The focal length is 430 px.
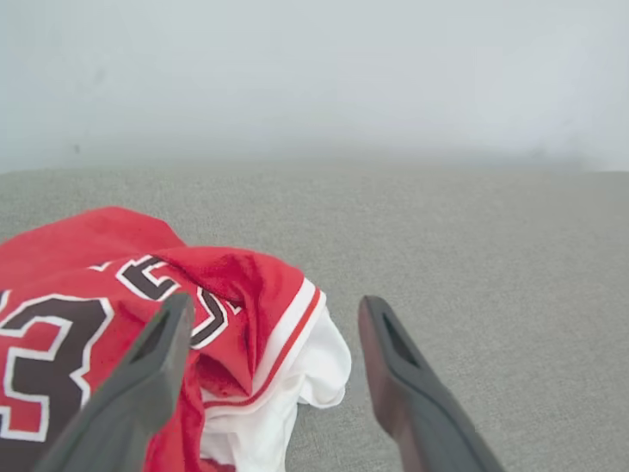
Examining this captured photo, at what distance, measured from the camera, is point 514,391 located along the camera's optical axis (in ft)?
1.06

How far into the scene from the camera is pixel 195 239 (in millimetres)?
325

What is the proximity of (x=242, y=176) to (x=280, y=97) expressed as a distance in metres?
0.17

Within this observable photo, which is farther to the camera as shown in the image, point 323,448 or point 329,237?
point 329,237

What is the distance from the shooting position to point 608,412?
33.8 centimetres

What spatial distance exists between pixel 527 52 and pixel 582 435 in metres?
0.48

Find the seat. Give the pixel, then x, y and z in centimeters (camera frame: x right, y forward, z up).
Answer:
(505, 281), at (17.2, 39.4, -4.1)

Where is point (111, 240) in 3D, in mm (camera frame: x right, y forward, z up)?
(-115, 230, -3)

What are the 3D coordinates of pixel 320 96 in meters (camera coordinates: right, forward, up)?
(0.006, 0.527, 0.172)

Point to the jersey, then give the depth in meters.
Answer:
[16,367], 0.144 meters

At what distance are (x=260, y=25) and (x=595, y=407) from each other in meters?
0.46

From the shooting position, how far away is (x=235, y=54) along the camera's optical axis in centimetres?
44.7

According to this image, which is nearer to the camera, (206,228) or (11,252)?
(11,252)

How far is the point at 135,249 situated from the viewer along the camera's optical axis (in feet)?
0.75

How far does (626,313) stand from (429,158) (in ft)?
1.22

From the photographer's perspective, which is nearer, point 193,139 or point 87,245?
point 87,245

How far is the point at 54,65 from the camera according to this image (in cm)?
38.5

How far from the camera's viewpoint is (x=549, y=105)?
0.69 metres

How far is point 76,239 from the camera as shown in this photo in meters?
0.22
